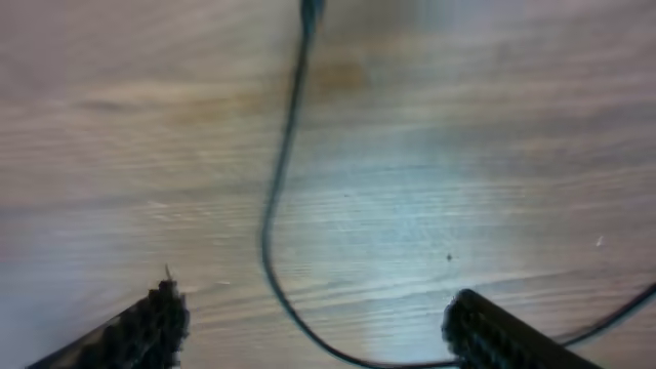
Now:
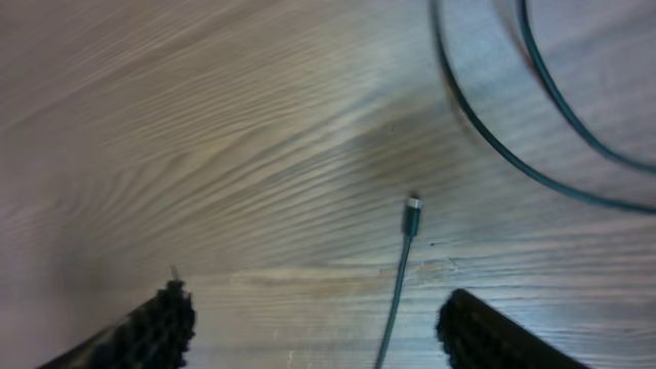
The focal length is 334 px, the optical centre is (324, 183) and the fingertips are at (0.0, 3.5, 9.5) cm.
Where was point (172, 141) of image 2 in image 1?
out of view
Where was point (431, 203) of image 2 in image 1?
out of view
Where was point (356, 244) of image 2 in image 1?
[234, 42]
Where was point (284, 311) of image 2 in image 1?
[140, 148]
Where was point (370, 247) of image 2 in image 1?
[255, 46]
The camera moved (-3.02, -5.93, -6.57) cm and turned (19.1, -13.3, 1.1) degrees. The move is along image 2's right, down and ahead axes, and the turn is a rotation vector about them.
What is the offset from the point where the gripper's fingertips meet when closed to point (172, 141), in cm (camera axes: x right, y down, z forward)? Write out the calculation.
In image 1: out of view, so can't triangulate
Depth ≈ 30.3 cm
Right of the camera = (x - centre x) · depth / focal length = (172 - 324) · 30.3 / 334 = -13.8 cm
Down from the camera = (y - centre y) · depth / focal length = (141 - 183) · 30.3 / 334 = -3.8 cm
From the fingertips = (right, down, depth) - fingertips = (-13.8, -3.8, 30.3) - (0.0, 3.5, 9.5) = (-13.8, -7.3, 20.8) cm
Between the fingers? no
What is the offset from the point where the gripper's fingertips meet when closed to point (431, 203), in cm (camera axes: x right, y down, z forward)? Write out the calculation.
In image 1: out of view, so can't triangulate
Depth ≈ 23.9 cm
Right of the camera = (x - centre x) · depth / focal length = (431 - 324) · 23.9 / 334 = 7.7 cm
Down from the camera = (y - centre y) · depth / focal length = (203 - 183) · 23.9 / 334 = 1.4 cm
From the fingertips = (right, down, depth) - fingertips = (7.7, 1.4, 23.9) - (0.0, 3.5, 9.5) = (7.7, -2.1, 14.4) cm
Between the fingers? no
